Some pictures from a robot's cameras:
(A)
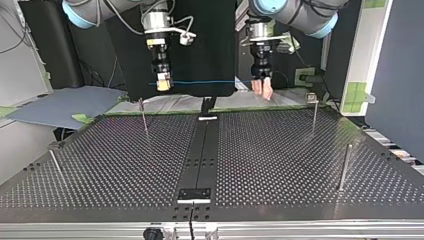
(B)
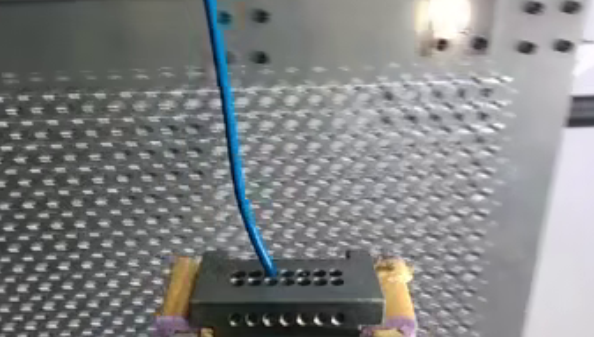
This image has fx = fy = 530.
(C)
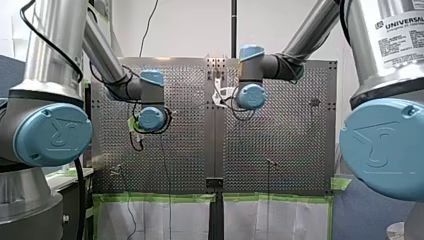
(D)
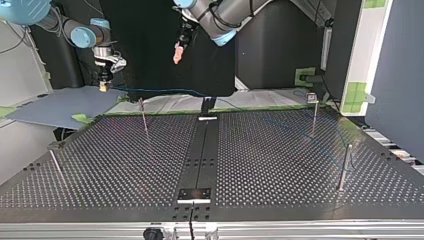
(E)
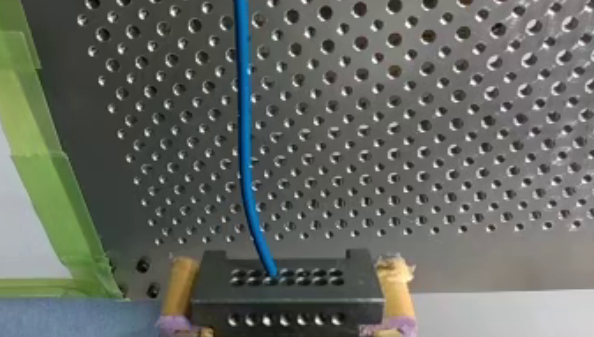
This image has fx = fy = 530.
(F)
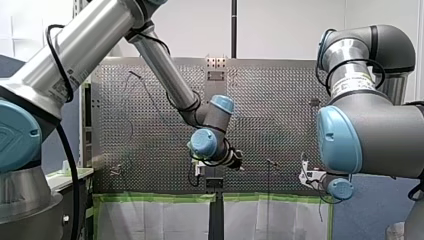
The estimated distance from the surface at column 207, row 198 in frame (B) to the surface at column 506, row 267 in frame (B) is 29.0 cm.
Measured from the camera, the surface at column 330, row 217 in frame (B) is 47.5 cm away.
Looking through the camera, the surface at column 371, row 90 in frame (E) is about 34.5 cm away.
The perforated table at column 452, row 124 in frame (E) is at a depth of 36.0 cm.
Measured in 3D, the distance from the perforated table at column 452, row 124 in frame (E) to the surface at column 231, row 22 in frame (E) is 15.8 cm.
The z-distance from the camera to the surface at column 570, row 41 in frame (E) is 32.0 cm.
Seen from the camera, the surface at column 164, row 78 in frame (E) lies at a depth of 34.8 cm.
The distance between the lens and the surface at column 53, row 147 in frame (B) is 43.3 cm.
